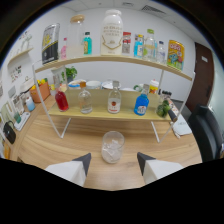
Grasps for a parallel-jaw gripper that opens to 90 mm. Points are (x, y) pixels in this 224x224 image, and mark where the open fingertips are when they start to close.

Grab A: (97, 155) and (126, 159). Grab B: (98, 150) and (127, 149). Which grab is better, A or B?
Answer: B

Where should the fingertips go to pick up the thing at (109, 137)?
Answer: [[99, 142], [127, 145]]

